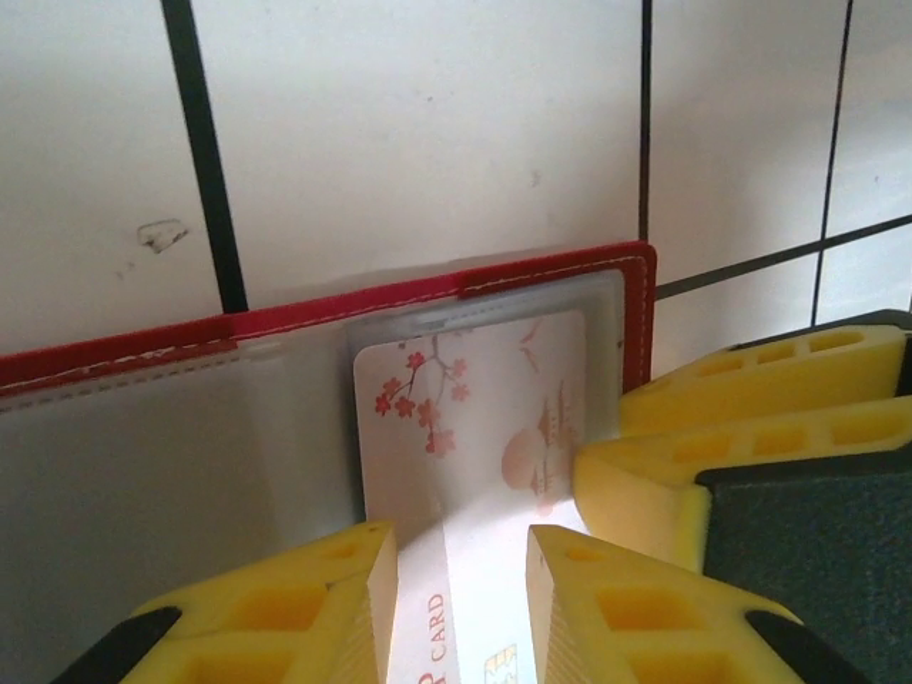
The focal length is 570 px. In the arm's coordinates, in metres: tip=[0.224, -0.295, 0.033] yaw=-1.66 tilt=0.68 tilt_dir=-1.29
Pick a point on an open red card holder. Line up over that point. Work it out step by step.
Open red card holder: pixel (428, 292)
Where the gripper would land: (417, 517)
Gap right in the image ≈ 0.008 m
Gap up in the image ≈ 0.040 m
Image right, in the arm's axes = (cos(yaw), sin(yaw)) = (cos(-1.66), sin(-1.66)) = (-0.089, -0.996)
Image up, in the arm's axes = (-sin(yaw), cos(yaw)) = (0.996, -0.089)
Move = gap right · image right + gap up · image up = 0.008 · (-0.089, -0.996) + 0.040 · (0.996, -0.089) = (0.039, -0.012) m
Goal = tip + move = (0.224, -0.295) + (0.039, -0.012) = (0.263, -0.307) m
Distance to move = √(0.039² + (-0.012)²) = 0.041 m
Lined up before the move (within 0.02 m)? 0.041 ≥ 0.02, so no
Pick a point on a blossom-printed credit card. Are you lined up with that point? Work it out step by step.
Blossom-printed credit card: pixel (470, 413)
Where the gripper would land: (417, 517)
Gap right in the image ≈ 0.012 m
Gap up in the image ≈ 0.018 m
Image right, in the arm's axes = (cos(yaw), sin(yaw)) = (cos(-1.66), sin(-1.66)) = (-0.089, -0.996)
Image up, in the arm's axes = (-sin(yaw), cos(yaw)) = (0.996, -0.089)
Move = gap right · image right + gap up · image up = 0.012 · (-0.089, -0.996) + 0.018 · (0.996, -0.089) = (0.017, -0.014) m
Goal = tip + move = (0.224, -0.295) + (0.017, -0.014) = (0.241, -0.309) m
Distance to move = √(0.017² + (-0.014)²) = 0.022 m
Lined up (within 0.02 m)? 0.022 ≥ 0.02, so no
